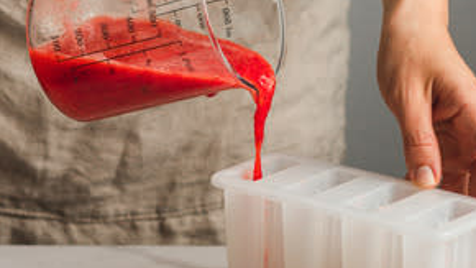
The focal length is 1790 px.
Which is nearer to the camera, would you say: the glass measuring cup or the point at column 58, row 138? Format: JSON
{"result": "glass measuring cup"}
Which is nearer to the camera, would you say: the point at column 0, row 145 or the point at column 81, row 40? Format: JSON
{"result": "point at column 81, row 40"}
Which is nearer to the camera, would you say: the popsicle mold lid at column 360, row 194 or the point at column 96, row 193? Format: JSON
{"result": "popsicle mold lid at column 360, row 194"}
